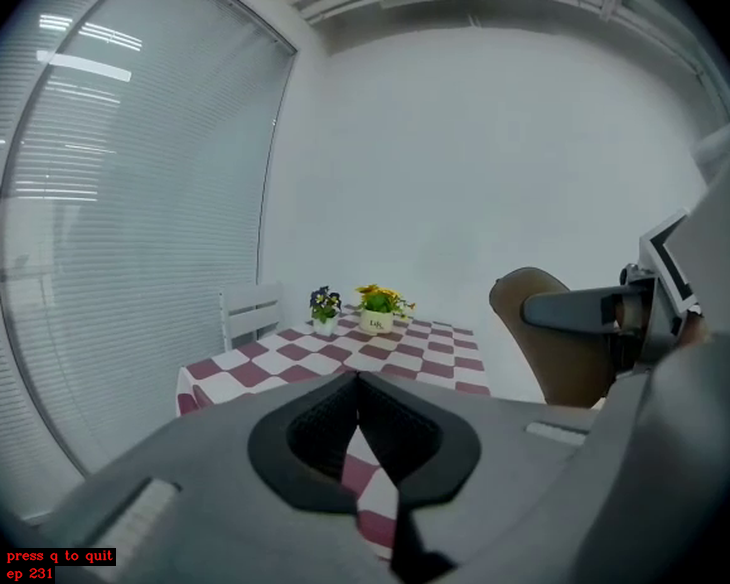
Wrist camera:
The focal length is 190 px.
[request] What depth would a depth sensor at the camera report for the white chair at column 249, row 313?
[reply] 83.4 centimetres.
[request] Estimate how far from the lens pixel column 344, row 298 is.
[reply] 100.9 centimetres.
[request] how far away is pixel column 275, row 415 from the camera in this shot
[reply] 6.2 centimetres.
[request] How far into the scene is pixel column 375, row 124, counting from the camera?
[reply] 81.5 centimetres.
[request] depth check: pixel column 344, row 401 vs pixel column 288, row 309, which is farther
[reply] Pixel column 288, row 309.
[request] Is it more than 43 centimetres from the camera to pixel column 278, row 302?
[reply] Yes.
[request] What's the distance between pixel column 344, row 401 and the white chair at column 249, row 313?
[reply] 92.4 centimetres.
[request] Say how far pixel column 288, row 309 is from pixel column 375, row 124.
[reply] 120.7 centimetres.
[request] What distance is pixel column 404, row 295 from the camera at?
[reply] 89.9 centimetres.
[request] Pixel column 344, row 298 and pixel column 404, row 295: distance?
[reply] 31.4 centimetres.
